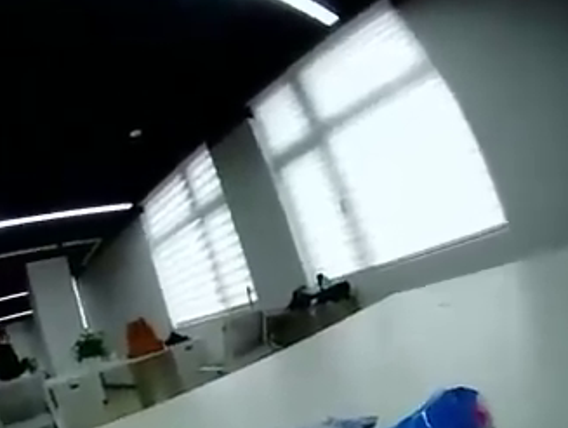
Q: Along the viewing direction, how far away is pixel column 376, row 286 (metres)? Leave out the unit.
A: 3.094
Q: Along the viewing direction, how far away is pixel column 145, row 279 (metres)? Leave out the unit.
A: 5.507
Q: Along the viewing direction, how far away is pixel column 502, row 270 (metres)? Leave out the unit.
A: 1.481
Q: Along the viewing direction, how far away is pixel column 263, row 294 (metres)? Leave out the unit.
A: 4.051
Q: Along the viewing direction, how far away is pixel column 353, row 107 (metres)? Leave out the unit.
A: 3.150
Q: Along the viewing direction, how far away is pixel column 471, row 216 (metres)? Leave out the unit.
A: 2.529
